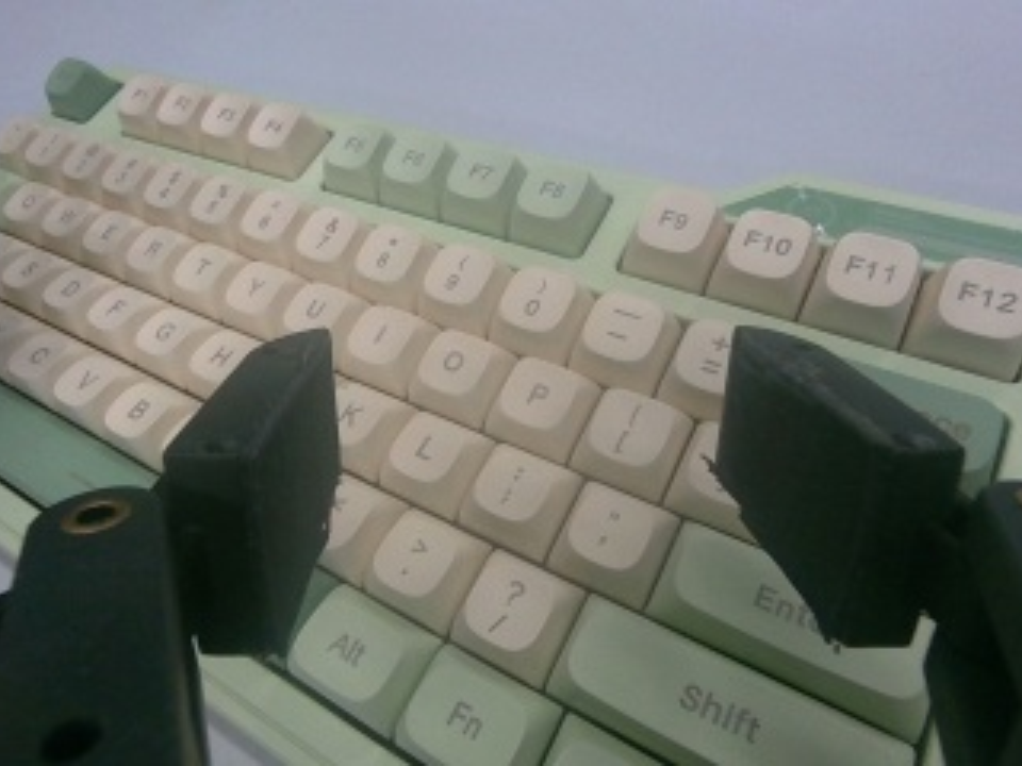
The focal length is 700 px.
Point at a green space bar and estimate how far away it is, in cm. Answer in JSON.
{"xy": [11, 435], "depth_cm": 15.9}
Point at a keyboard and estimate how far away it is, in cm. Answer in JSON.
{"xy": [554, 617], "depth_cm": 11.2}
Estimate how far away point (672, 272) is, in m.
0.14
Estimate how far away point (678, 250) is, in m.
0.14
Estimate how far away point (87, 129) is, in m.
0.23
